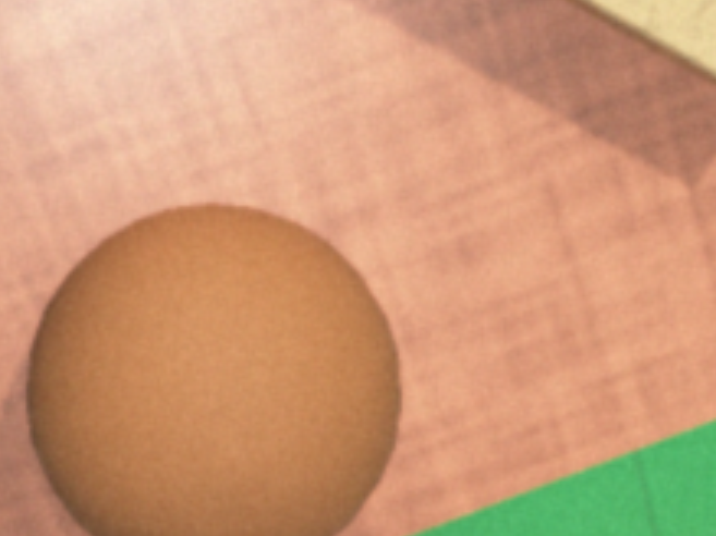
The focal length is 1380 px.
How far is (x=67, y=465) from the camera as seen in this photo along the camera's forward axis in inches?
8.47

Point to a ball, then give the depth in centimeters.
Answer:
(214,393), 20.5 centimeters

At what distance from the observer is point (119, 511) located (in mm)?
213

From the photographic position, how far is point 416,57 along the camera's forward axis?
0.850ft

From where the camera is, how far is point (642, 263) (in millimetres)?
281

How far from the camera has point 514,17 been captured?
260 mm

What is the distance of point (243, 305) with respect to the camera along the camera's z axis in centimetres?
21.0
